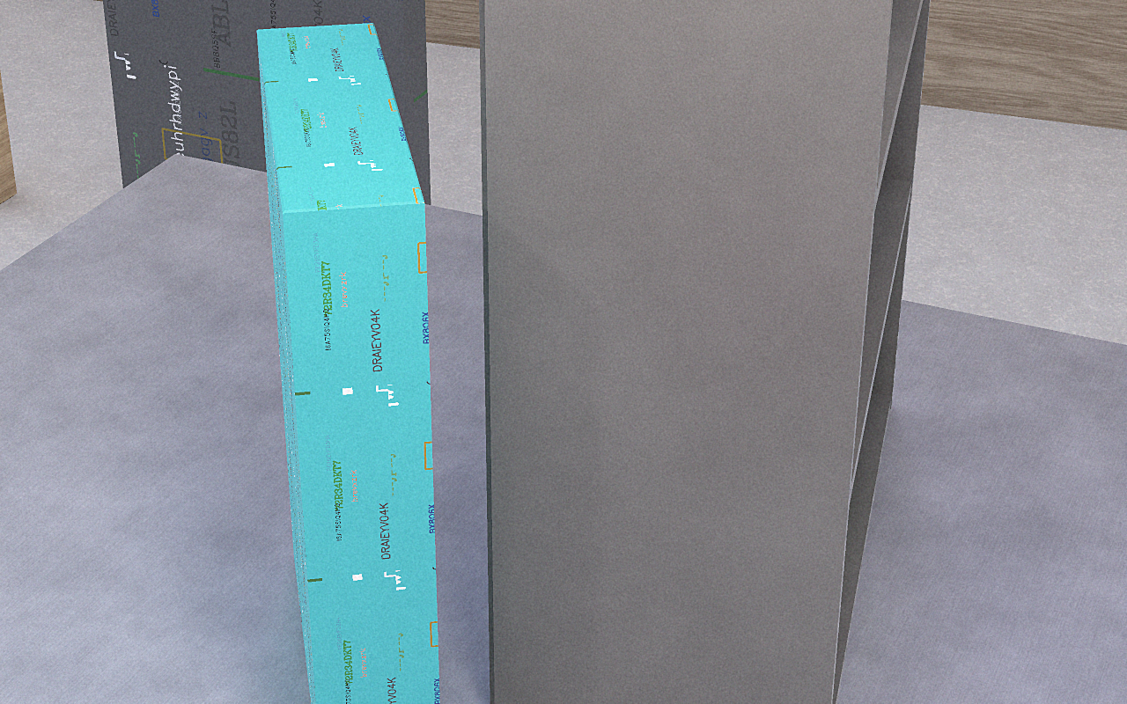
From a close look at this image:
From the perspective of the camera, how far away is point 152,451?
3.931 ft

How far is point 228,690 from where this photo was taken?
3.314 feet

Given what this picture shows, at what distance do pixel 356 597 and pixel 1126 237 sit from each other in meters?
2.74

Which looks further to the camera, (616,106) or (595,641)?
(595,641)

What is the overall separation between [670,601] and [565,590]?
0.05 m

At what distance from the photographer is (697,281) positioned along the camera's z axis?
2.776ft

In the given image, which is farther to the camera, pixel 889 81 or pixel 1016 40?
pixel 1016 40

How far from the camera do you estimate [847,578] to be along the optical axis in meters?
1.08

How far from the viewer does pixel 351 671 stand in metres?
0.91

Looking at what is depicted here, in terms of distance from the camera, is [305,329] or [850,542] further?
[850,542]

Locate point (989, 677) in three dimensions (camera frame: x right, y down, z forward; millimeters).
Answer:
(208, 159, 1022)

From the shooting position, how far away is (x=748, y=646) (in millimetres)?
928

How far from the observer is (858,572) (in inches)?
42.59

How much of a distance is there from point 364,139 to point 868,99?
0.675 feet

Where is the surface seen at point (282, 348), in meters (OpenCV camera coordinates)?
(-0.132, -0.001, 0.983)

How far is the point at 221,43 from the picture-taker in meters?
2.70

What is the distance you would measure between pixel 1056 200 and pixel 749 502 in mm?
2768
